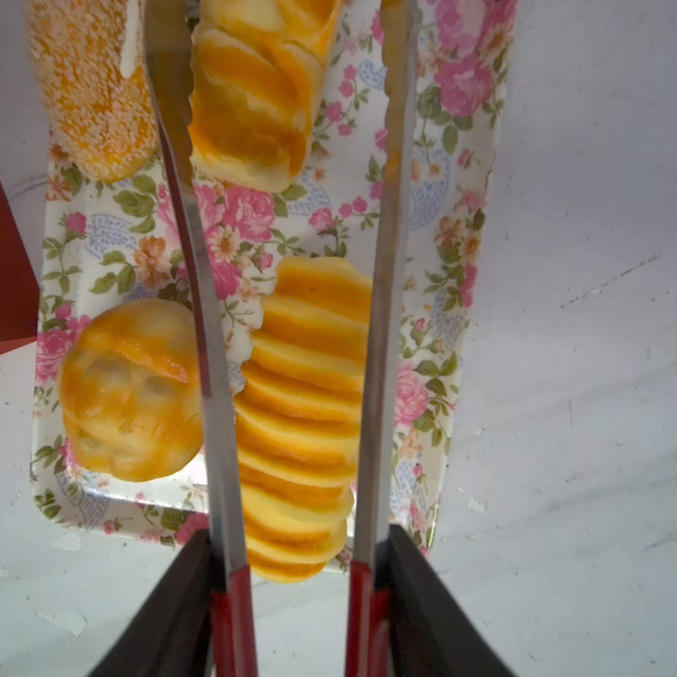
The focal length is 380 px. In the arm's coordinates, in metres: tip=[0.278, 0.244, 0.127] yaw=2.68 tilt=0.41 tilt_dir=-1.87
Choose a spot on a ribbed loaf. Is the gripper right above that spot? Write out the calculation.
Ribbed loaf: pixel (304, 409)
Spot straight below the gripper: (308, 447)
Error right in the image ≈ -0.002 m
Error up in the image ≈ 0.015 m
Image right, in the arm's axes = (cos(yaw), sin(yaw)) = (cos(2.68), sin(2.68)) = (-0.895, 0.445)
Image up, in the arm's axes = (-sin(yaw), cos(yaw)) = (-0.445, -0.895)
Move = error right * image right + error up * image up = -0.002 * (-0.895, 0.445) + 0.015 * (-0.445, -0.895) = (-0.005, -0.014) m
Goal = tip + move = (0.278, 0.244) + (-0.005, -0.014) = (0.273, 0.230) m
Length of the move = sqrt((-0.005)^2 + (-0.014)^2) = 0.015 m
Lined up (within 0.02 m)? 0.015 < 0.02, so yes
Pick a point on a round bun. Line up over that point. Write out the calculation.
Round bun: pixel (128, 392)
Spot straight below the gripper: (308, 447)
Error right in the image ≈ -0.076 m
Error up in the image ≈ 0.021 m
Image right, in the arm's axes = (cos(yaw), sin(yaw)) = (cos(2.68), sin(2.68)) = (-0.895, 0.445)
Image up, in the arm's axes = (-sin(yaw), cos(yaw)) = (-0.445, -0.895)
Move = error right * image right + error up * image up = -0.076 * (-0.895, 0.445) + 0.021 * (-0.445, -0.895) = (0.059, -0.053) m
Goal = tip + move = (0.278, 0.244) + (0.059, -0.053) = (0.337, 0.191) m
Length of the move = sqrt(0.059^2 + (-0.053)^2) = 0.079 m
Lined up before the move (within 0.02 m)? 0.079 >= 0.02, so no
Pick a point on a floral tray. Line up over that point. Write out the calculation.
Floral tray: pixel (450, 233)
Spot straight below the gripper: (308, 447)
Error right in the image ≈ 0.070 m
Error up in the image ≈ 0.092 m
Image right, in the arm's axes = (cos(yaw), sin(yaw)) = (cos(2.68), sin(2.68)) = (-0.895, 0.445)
Image up, in the arm's axes = (-sin(yaw), cos(yaw)) = (-0.445, -0.895)
Move = error right * image right + error up * image up = 0.070 * (-0.895, 0.445) + 0.092 * (-0.445, -0.895) = (-0.104, -0.051) m
Goal = tip + move = (0.278, 0.244) + (-0.104, -0.051) = (0.174, 0.193) m
Length of the move = sqrt((-0.104)^2 + (-0.051)^2) = 0.116 m
Lined up before the move (within 0.02 m)? 0.116 >= 0.02, so no
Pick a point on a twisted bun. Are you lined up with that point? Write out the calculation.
Twisted bun: pixel (259, 100)
Spot straight below the gripper: (308, 447)
Error right in the image ≈ -0.021 m
Error up in the image ≈ 0.132 m
Image right, in the arm's axes = (cos(yaw), sin(yaw)) = (cos(2.68), sin(2.68)) = (-0.895, 0.445)
Image up, in the arm's axes = (-sin(yaw), cos(yaw)) = (-0.445, -0.895)
Move = error right * image right + error up * image up = -0.021 * (-0.895, 0.445) + 0.132 * (-0.445, -0.895) = (-0.040, -0.127) m
Goal = tip + move = (0.278, 0.244) + (-0.040, -0.127) = (0.238, 0.117) m
Length of the move = sqrt((-0.040)^2 + (-0.127)^2) = 0.133 m
Lined up (within 0.02 m)? 0.133 >= 0.02, so no
